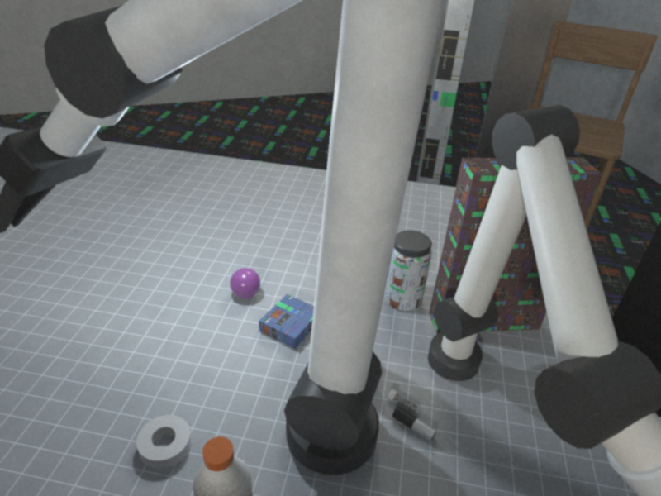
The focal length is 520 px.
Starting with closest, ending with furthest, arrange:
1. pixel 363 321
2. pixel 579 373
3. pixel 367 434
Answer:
pixel 579 373 < pixel 363 321 < pixel 367 434

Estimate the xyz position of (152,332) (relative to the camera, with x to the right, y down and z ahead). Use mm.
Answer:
(-305, 145, 888)

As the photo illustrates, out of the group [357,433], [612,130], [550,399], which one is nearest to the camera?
[550,399]

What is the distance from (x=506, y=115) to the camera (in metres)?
0.583

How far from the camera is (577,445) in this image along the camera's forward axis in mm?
405

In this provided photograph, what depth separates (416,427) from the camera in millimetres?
743

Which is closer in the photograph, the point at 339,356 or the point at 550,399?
the point at 550,399

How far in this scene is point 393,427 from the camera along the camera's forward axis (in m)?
0.758

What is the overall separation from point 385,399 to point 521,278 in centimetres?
30.1

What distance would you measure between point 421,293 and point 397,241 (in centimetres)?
11.7

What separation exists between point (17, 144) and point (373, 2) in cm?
46.4

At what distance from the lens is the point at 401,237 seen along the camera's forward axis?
909 mm

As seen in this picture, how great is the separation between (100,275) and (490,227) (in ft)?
2.412

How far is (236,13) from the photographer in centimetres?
44.6

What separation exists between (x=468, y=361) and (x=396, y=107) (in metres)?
0.527

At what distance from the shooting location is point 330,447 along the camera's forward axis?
0.669 m

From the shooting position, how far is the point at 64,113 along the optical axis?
60.6 centimetres

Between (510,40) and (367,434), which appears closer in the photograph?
(367,434)

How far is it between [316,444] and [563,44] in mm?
2331

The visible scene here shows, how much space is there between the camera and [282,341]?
2.880 ft

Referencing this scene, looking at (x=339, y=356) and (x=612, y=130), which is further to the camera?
(x=612, y=130)

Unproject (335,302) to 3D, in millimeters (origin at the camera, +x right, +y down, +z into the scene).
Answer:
(5, 57, 548)

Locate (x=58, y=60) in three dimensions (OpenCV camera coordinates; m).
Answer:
(-0.288, -0.198, 0.548)
